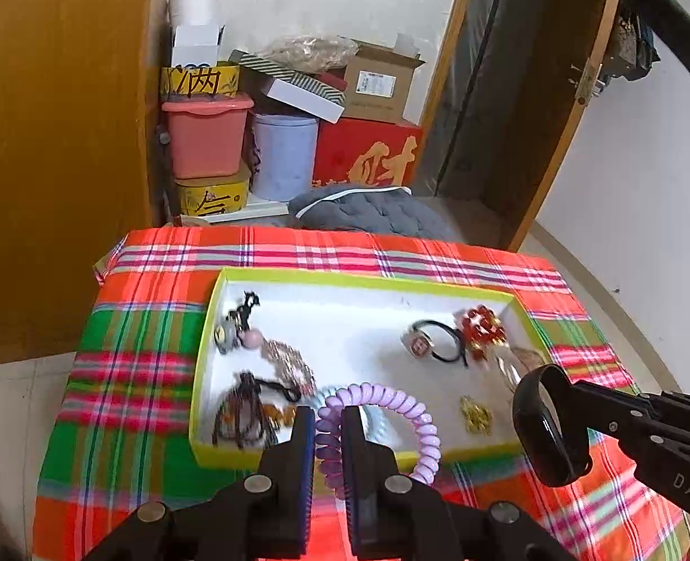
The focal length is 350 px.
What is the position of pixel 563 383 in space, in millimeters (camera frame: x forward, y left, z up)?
(157, -121, -52)

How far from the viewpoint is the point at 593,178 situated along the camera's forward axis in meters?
1.466

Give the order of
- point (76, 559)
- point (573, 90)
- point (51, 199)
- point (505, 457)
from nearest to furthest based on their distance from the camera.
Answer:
point (76, 559) → point (505, 457) → point (51, 199) → point (573, 90)

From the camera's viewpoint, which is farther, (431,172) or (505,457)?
(431,172)

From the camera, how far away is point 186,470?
166 mm

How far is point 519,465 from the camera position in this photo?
21.1 cm

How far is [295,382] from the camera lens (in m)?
0.228

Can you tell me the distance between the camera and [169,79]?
0.652 m

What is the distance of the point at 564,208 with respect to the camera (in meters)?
1.682

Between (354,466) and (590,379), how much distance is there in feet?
1.155

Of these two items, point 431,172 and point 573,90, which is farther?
point 431,172

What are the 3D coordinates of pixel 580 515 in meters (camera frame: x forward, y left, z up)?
(0.179, -0.191, -0.175)

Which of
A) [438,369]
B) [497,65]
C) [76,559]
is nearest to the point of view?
[76,559]

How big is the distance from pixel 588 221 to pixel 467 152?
780mm

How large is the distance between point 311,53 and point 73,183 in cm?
64.8

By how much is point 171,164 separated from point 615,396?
2.955ft

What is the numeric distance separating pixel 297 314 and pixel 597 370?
1.118 feet

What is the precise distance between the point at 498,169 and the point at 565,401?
6.813 ft

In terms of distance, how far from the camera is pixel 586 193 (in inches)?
60.11

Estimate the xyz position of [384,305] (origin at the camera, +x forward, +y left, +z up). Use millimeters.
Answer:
(306, -35, -22)

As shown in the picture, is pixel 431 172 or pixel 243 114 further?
pixel 431 172

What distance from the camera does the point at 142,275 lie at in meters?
0.284

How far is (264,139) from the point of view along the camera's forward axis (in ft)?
2.889
